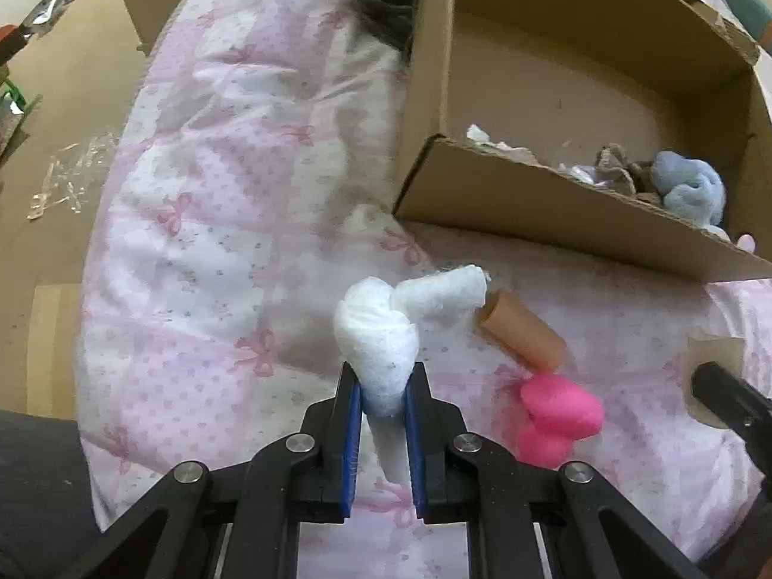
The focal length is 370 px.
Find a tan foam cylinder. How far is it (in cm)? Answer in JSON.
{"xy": [523, 335], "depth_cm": 16.9}
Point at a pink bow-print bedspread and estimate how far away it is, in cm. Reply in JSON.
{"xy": [220, 203], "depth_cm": 17.9}
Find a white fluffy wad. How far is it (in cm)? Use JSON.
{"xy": [377, 340], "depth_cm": 10.4}
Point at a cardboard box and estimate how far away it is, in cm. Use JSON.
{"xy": [582, 222], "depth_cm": 14.3}
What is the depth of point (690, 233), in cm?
11.8
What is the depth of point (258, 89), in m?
0.205
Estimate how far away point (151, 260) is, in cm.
16.7
